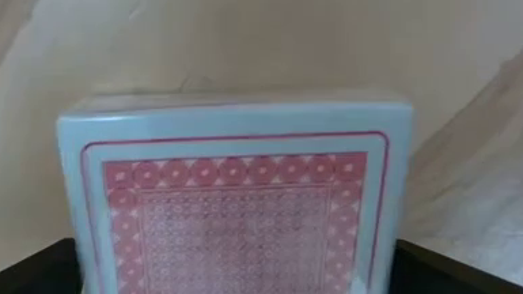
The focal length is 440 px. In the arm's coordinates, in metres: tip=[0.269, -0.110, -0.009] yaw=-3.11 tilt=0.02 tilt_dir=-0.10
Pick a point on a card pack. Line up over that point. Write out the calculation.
Card pack: pixel (234, 262)
Going straight down, the gripper lands at: (237, 260)
Error right in the image ≈ -0.002 m
Error up in the image ≈ 0.008 m
Image right, in the arm's axes = (cos(yaw), sin(yaw)) = (cos(-3.11), sin(-3.11)) = (-1.000, -0.032)
Image up, in the arm's axes = (-sin(yaw), cos(yaw)) = (0.032, -1.000)
Move = error right · image right + error up · image up = -0.002 · (-1.000, -0.032) + 0.008 · (0.032, -1.000) = (0.002, -0.008) m
Target = tip + move = (0.269, -0.110) + (0.002, -0.008) = (0.271, -0.118) m
Length of the move = √(0.002² + (-0.008)²) = 0.008 m
Already lined up (within 0.02 m)? 0.008 < 0.02, so yes
